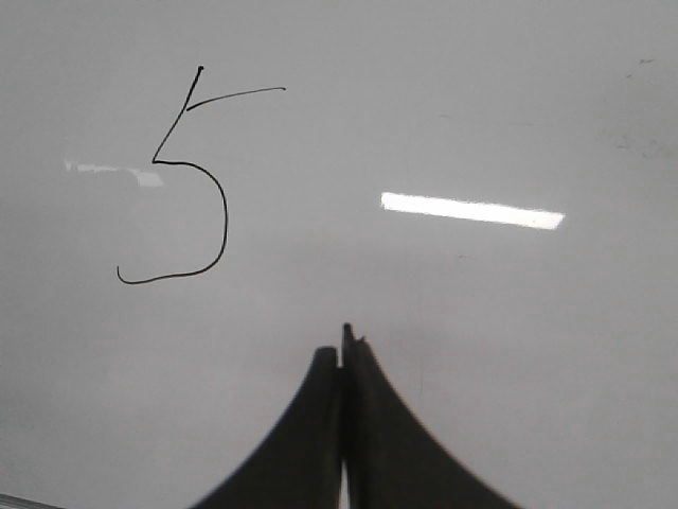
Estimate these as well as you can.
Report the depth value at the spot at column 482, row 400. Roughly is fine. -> roughly 38 centimetres
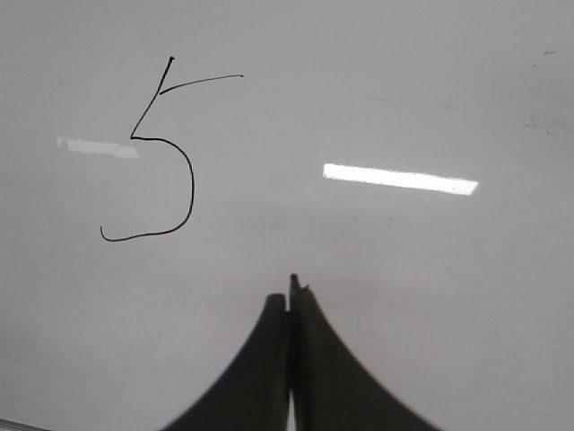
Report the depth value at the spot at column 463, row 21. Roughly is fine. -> roughly 37 centimetres
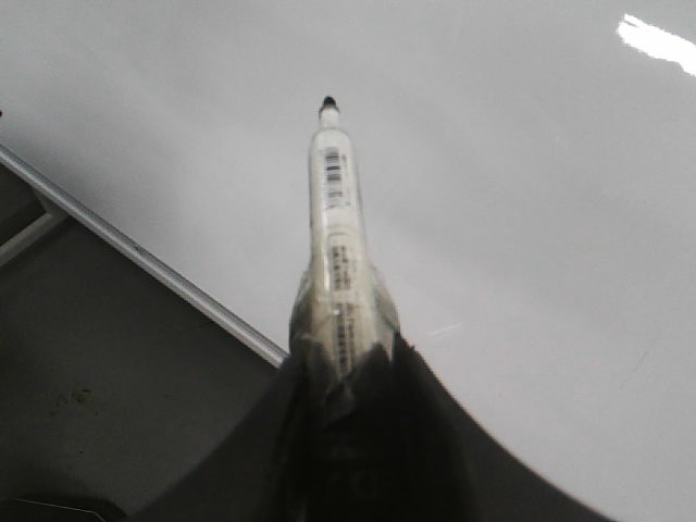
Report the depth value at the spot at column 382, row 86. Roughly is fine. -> roughly 33 centimetres
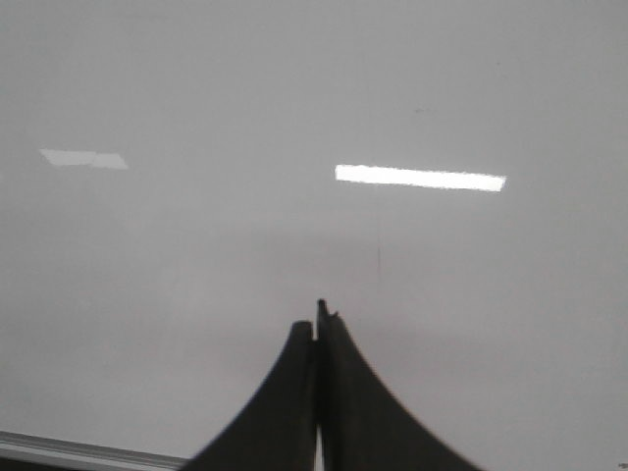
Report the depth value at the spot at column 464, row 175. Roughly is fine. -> roughly 31 centimetres
